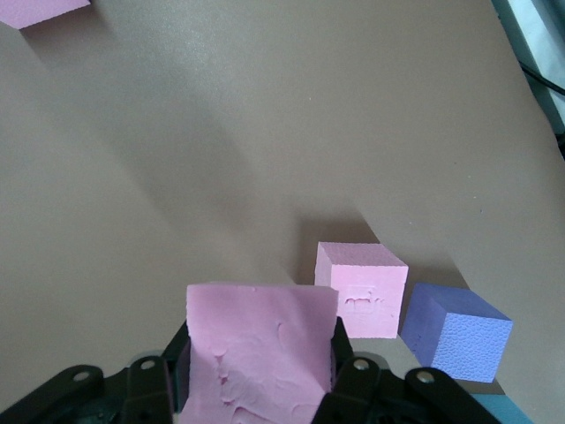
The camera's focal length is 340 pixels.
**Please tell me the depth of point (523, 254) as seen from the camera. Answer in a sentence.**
The range from the camera to point (523, 254) is 334 mm.

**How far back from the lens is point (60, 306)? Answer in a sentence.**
The camera depth at point (60, 306) is 310 mm.

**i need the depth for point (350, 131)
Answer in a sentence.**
The camera depth at point (350, 131) is 296 mm.

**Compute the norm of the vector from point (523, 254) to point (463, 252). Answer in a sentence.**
Taking depth into account, point (523, 254) and point (463, 252) are 64 mm apart.

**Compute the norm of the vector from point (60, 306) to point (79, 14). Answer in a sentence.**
Point (60, 306) and point (79, 14) are 248 mm apart.

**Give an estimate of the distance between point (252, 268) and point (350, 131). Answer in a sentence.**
Measured in 3D, the distance from point (252, 268) to point (350, 131) is 151 mm.

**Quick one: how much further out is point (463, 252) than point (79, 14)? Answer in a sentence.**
Relative to the camera, point (463, 252) is deeper than point (79, 14) by 67 mm.

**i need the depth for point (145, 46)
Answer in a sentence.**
In camera coordinates, point (145, 46) has a depth of 269 mm.

